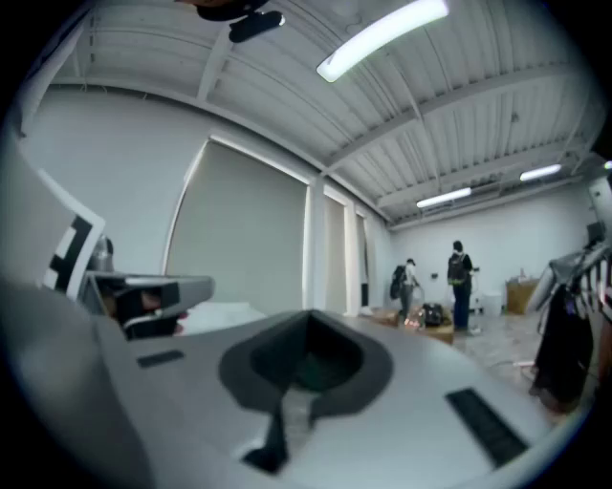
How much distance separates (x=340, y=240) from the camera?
2.602 meters

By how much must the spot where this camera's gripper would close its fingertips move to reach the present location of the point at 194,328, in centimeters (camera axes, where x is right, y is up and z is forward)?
(-57.4, -38.8, 44.2)

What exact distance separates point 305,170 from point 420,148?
5.994 feet

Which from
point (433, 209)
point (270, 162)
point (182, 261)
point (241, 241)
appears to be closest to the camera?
point (182, 261)

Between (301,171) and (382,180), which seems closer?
(301,171)

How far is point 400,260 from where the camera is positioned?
3.685m

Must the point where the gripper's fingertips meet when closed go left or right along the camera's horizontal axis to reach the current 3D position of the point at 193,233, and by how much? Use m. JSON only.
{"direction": "left", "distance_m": 1.072}

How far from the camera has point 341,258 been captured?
253.3 centimetres

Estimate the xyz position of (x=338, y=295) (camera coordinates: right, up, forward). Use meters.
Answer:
(0.482, -0.911, 2.299)

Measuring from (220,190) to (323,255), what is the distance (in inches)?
59.93

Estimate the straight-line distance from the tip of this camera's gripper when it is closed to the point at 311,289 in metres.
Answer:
1.794

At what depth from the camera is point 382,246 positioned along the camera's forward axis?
3474 millimetres

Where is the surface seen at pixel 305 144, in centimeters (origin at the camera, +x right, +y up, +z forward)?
(-5.4, 139.4, 184.3)

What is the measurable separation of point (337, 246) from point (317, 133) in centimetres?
180.0

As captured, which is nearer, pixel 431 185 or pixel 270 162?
pixel 270 162

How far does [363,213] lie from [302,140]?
6.953 feet

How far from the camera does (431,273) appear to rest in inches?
117.92

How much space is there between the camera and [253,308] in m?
1.392

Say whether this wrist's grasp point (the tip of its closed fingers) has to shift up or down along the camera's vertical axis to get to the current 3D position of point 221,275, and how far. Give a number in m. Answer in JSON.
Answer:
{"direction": "down", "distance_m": 0.277}

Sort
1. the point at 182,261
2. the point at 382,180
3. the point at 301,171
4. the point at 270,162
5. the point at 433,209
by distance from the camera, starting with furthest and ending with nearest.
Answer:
the point at 433,209 > the point at 382,180 > the point at 301,171 > the point at 270,162 > the point at 182,261

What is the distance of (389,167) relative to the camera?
216.4cm

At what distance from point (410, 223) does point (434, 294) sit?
6.492 ft

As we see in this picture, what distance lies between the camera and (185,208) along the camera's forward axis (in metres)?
1.105

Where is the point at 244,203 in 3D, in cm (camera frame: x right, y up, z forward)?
(-73.4, 42.5, 151.8)

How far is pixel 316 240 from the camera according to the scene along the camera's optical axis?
196.9 centimetres

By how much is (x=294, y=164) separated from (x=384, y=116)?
1359 mm

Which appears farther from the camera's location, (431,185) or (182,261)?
(431,185)
